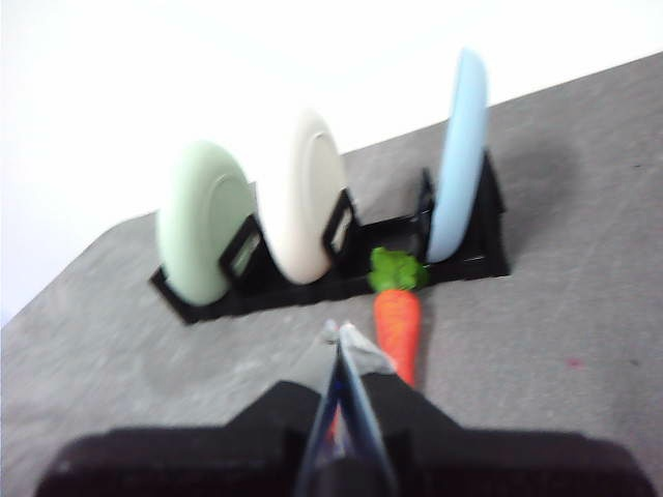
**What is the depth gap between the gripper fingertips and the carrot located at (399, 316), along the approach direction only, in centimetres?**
23.5 centimetres.

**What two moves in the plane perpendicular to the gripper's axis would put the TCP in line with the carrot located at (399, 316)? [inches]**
Right: 2.0 inches / down: 5.0 inches.

